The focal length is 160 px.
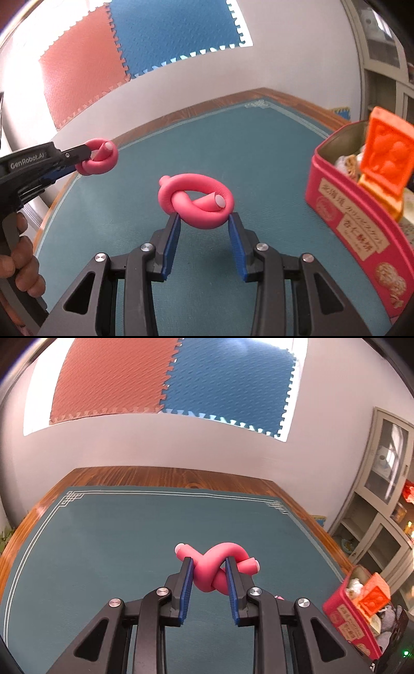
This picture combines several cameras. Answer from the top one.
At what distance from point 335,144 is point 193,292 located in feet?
0.72

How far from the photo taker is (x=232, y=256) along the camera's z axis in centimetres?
13.9

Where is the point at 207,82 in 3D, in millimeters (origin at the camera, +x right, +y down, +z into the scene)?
(16, -407, 603)

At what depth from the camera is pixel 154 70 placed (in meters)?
0.55

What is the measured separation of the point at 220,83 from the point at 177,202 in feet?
2.17

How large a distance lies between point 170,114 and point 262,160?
0.53 m

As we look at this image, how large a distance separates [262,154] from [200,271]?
0.636 feet

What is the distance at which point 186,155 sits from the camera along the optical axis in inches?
12.39

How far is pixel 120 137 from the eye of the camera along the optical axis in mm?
676

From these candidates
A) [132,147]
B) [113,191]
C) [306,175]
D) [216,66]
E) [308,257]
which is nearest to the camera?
[308,257]

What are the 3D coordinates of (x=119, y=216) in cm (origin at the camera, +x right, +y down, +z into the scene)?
(-14.1, 6.8, 23.6)

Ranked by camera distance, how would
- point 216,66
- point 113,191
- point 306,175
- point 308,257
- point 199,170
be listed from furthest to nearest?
point 216,66, point 113,191, point 199,170, point 306,175, point 308,257

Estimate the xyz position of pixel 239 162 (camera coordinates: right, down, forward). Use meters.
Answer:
(0.056, -0.022, 0.246)

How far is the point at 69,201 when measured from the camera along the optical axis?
368 millimetres

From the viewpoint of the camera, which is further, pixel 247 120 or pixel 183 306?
pixel 247 120

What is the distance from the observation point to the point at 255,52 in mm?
519

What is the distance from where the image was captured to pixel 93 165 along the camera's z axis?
0.14 meters

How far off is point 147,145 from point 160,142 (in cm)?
4.7

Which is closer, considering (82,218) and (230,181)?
(230,181)

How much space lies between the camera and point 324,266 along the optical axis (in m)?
0.09

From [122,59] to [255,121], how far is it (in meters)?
0.65

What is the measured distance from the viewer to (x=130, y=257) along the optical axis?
0.07 metres
